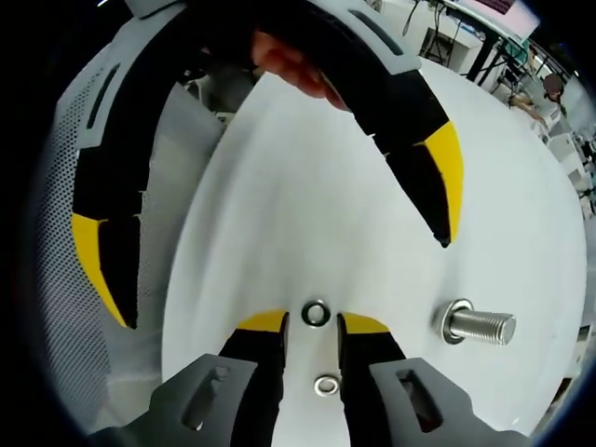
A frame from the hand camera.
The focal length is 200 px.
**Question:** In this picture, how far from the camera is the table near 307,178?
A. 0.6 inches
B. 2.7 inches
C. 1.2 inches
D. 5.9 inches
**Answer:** D

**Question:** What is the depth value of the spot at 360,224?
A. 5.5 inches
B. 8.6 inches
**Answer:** A

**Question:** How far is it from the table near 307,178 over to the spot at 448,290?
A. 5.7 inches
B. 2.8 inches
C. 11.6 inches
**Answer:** A

